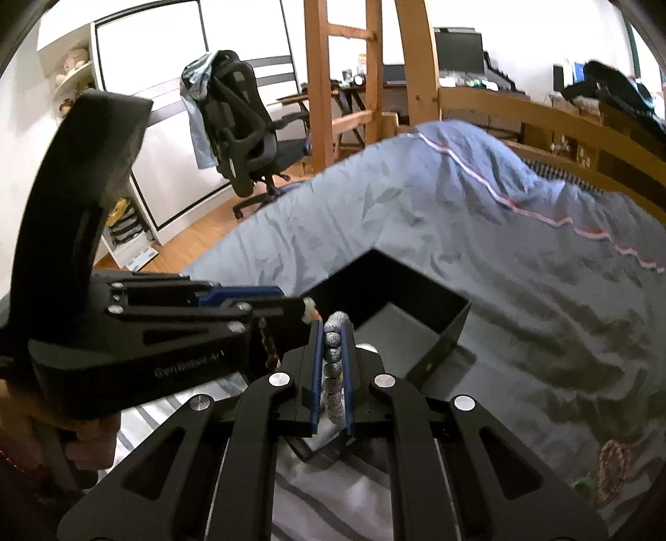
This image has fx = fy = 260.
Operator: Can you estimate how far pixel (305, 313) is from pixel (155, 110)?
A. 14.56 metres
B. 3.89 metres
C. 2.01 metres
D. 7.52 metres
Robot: C. 2.01 metres
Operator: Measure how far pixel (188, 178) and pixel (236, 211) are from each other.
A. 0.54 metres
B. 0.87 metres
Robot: A. 0.54 metres
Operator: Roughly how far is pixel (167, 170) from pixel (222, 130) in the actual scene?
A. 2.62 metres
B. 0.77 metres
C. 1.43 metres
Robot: B. 0.77 metres
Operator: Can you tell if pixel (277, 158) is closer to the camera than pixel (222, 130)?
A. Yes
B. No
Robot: B. No
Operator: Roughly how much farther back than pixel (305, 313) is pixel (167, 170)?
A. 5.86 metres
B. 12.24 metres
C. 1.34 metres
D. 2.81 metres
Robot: C. 1.34 metres
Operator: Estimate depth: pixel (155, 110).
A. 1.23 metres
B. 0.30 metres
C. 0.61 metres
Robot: A. 1.23 metres
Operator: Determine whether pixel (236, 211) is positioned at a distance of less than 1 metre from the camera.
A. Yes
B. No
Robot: B. No
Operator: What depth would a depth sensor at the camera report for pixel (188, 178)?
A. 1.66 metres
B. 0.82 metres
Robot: A. 1.66 metres
